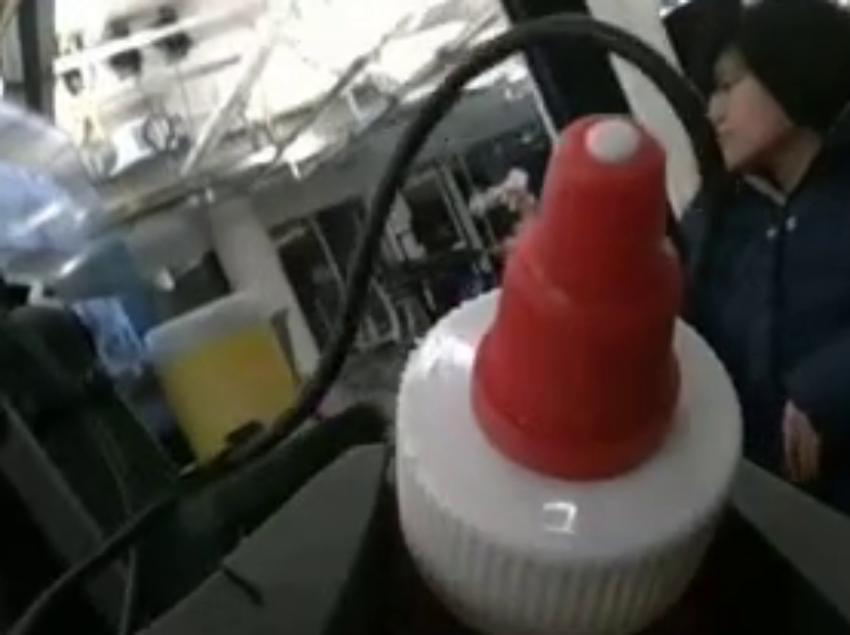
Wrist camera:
**Question:** Please tell me the depth of the red nozzle cap as seen from the camera.
**Answer:** About 7.1 centimeters

**Question:** Would the red nozzle cap go between two walls 3 centimeters apart?
**Answer:** Yes

**Question:** What would a ruler say the red nozzle cap is, lengthwise?
**Answer:** About 2.7 centimeters

